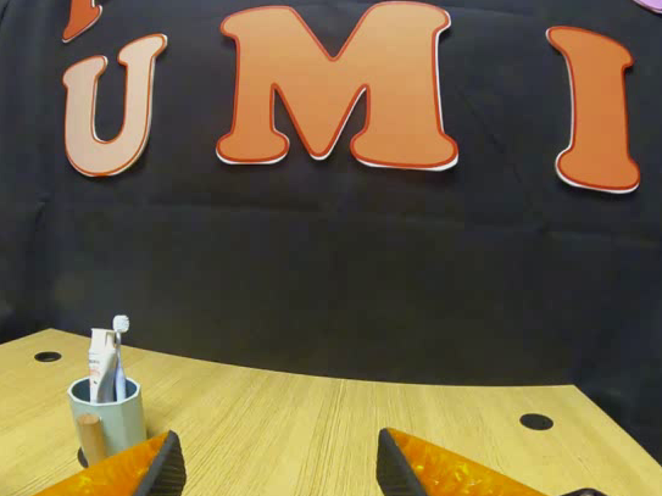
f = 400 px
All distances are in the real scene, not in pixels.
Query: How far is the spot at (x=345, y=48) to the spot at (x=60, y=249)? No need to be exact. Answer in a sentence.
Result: The estimated distance from the spot at (x=60, y=249) to the spot at (x=345, y=48) is 59 cm.
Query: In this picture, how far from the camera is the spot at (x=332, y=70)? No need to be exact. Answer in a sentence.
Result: Measured from the camera, the spot at (x=332, y=70) is 48 cm away.
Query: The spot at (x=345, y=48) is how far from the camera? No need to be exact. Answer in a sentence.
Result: The spot at (x=345, y=48) lies at roughly 48 cm from the camera.
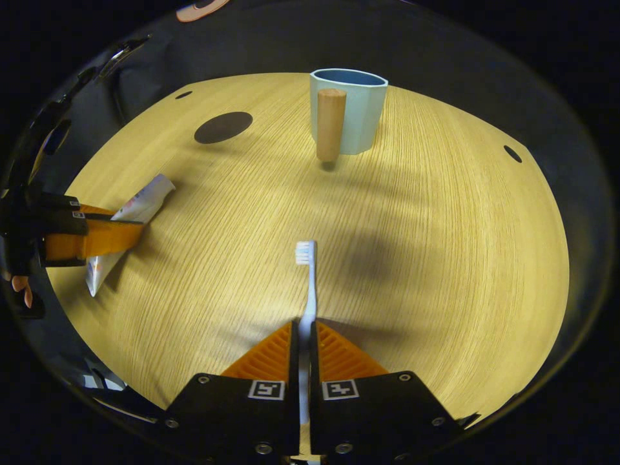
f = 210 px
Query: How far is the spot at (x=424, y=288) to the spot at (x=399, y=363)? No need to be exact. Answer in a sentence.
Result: The estimated distance from the spot at (x=399, y=363) to the spot at (x=424, y=288) is 8 cm.
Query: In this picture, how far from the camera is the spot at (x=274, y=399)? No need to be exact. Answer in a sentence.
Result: Measured from the camera, the spot at (x=274, y=399) is 6 cm away.
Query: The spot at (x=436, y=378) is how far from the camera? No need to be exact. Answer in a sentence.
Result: The spot at (x=436, y=378) lies at roughly 13 cm from the camera.
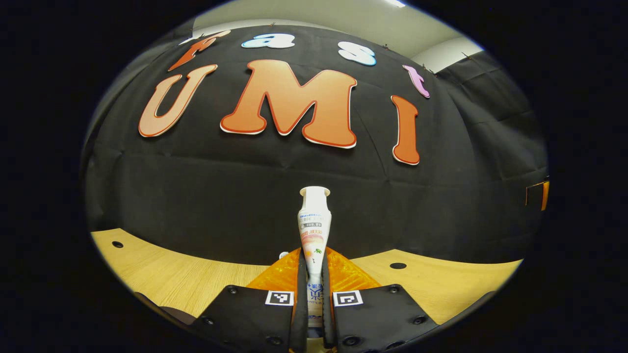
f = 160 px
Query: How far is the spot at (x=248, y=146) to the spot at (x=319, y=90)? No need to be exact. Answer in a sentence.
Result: The estimated distance from the spot at (x=319, y=90) to the spot at (x=248, y=146) is 30 cm.
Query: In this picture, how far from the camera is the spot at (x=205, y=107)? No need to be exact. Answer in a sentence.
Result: Measured from the camera, the spot at (x=205, y=107) is 33 cm away.
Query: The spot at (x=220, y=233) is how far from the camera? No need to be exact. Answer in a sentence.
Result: The spot at (x=220, y=233) lies at roughly 34 cm from the camera.
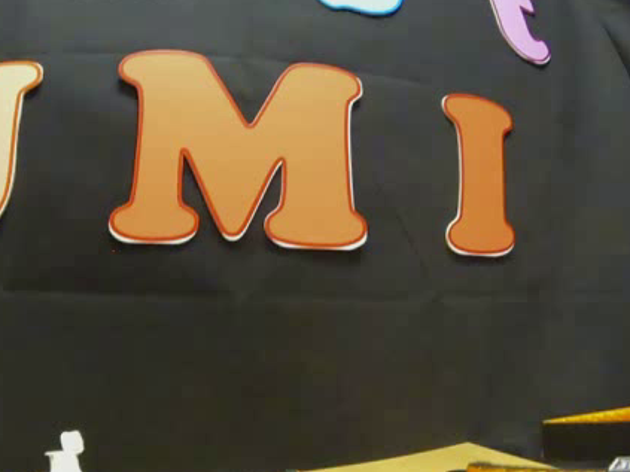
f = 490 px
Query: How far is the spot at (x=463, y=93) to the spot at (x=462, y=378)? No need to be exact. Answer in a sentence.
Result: The estimated distance from the spot at (x=462, y=378) to the spot at (x=463, y=93) is 61 cm.
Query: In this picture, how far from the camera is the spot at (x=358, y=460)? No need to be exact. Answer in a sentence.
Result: Measured from the camera, the spot at (x=358, y=460) is 75 cm away.
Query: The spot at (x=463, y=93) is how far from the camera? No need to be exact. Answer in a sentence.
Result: The spot at (x=463, y=93) lies at roughly 87 cm from the camera.
